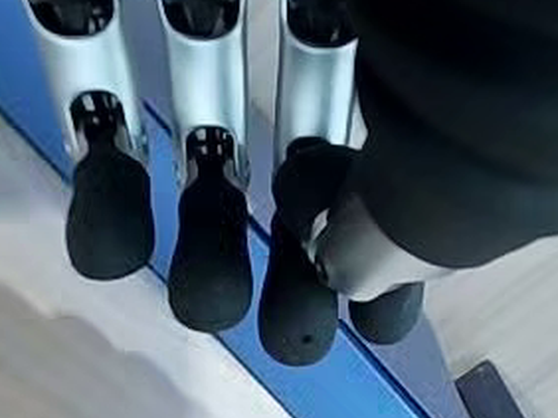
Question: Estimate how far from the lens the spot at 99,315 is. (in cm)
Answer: Depth: 18.0 centimeters.

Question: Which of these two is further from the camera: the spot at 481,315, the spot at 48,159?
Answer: The spot at 481,315 is farther.

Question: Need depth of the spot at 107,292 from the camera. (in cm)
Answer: Maybe 19.2 centimeters.

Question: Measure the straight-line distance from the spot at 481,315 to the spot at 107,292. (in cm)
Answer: Roughly 36.5 centimeters.

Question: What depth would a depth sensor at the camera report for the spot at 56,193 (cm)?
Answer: It's about 21.0 centimeters away.

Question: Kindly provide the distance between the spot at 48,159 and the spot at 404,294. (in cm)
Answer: approx 15.0 centimeters

